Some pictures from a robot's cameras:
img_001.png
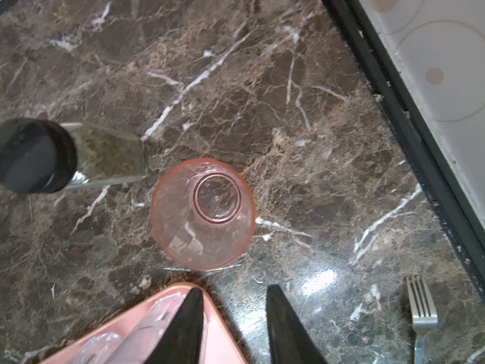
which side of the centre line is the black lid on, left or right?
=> left
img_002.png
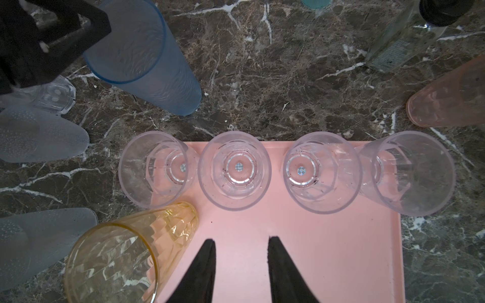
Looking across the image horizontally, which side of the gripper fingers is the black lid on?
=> right
